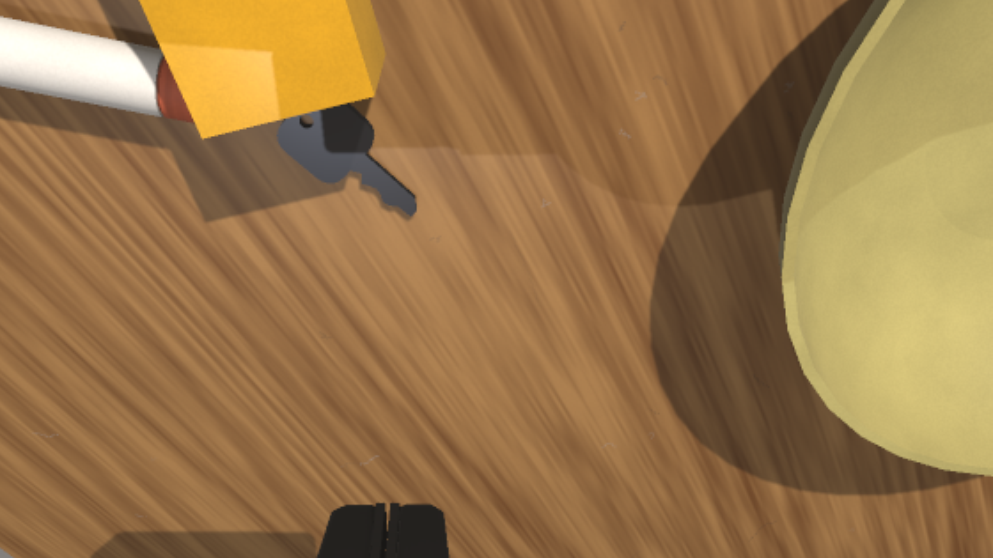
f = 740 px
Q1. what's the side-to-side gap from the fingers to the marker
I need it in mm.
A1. 94 millimetres to the left.

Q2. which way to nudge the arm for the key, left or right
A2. Left.

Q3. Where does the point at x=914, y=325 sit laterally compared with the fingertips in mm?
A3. 160 millimetres to the right.

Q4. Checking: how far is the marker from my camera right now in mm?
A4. 185 millimetres.

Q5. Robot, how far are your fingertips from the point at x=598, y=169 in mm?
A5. 144 millimetres.

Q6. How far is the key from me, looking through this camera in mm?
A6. 214 millimetres.

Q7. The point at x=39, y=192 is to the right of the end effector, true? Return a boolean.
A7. False

